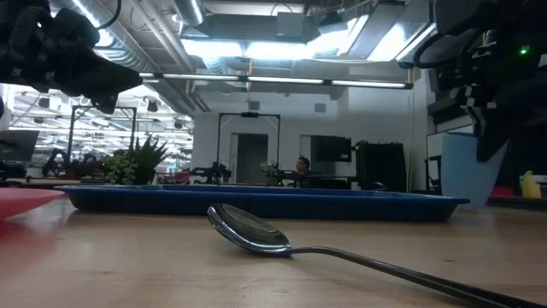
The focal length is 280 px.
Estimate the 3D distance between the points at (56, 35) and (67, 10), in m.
0.04
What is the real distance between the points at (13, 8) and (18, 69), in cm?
8.7
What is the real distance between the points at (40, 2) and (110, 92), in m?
0.16
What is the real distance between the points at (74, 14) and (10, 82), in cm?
12.6
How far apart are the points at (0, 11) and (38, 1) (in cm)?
5.0
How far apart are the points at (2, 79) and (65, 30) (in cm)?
10.6
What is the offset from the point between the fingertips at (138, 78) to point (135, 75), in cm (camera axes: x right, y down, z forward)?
0.0, -0.1, -0.9
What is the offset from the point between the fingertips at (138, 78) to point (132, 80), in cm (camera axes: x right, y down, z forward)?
-1.0, 0.3, 0.3
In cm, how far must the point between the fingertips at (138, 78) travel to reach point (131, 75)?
1.2
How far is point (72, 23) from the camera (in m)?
0.38
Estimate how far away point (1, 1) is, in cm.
36.3
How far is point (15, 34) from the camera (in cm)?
29.4
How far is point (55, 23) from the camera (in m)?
0.33
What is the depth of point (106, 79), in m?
0.37
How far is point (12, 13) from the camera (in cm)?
36.8
